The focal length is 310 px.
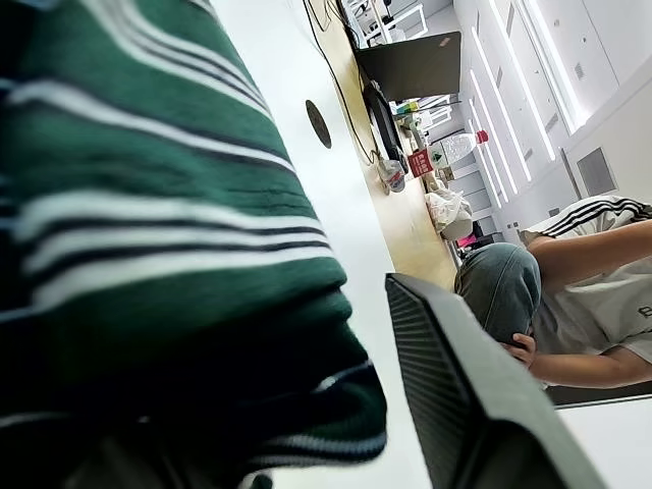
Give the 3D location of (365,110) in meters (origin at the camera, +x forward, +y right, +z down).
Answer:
(0.651, 0.087, -0.320)

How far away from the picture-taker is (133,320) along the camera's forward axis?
0.216 ft

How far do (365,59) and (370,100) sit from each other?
0.563 ft

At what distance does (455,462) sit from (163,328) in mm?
68

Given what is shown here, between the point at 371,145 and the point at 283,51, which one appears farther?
the point at 371,145

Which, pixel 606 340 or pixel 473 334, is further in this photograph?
pixel 606 340

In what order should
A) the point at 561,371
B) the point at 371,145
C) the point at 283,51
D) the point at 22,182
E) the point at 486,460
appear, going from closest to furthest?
1. the point at 486,460
2. the point at 22,182
3. the point at 283,51
4. the point at 371,145
5. the point at 561,371

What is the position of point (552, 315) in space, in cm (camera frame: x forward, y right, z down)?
(86.9, 64.2, 14.6)

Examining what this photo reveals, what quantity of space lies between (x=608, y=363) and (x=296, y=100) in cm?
98.4

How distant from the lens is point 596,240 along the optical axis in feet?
2.294

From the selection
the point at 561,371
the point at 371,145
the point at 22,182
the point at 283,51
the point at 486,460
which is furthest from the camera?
the point at 561,371

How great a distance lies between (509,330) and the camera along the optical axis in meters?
0.722

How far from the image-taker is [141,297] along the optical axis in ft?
0.224

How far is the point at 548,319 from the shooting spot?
873 millimetres

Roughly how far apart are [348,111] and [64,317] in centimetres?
52.0

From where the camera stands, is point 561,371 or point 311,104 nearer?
point 311,104

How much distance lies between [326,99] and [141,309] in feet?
1.275

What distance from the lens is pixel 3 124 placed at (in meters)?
0.076

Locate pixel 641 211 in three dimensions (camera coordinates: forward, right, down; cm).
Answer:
(80.7, 83.9, -13.7)

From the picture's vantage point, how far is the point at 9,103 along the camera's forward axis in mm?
78

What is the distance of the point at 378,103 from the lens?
0.683 metres

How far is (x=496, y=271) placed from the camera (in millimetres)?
721
